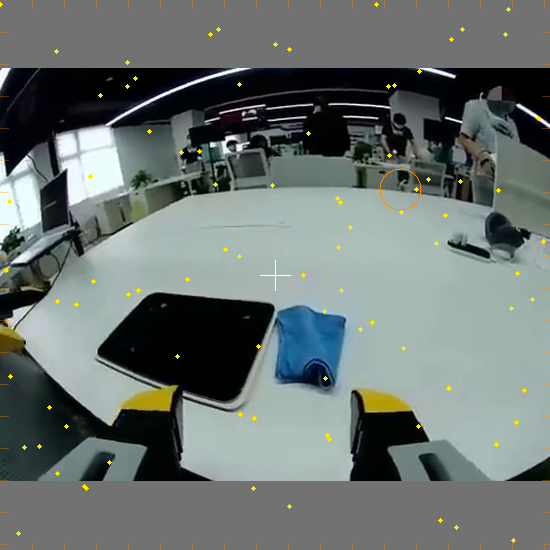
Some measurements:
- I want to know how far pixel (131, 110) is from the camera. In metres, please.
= 3.714
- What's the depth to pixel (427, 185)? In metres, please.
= 2.225
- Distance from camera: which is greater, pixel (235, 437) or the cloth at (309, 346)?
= cloth at (309, 346)
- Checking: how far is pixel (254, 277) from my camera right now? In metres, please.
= 0.396
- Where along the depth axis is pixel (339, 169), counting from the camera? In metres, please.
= 1.097
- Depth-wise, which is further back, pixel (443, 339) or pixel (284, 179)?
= pixel (284, 179)
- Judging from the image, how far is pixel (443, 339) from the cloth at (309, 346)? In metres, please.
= 0.177
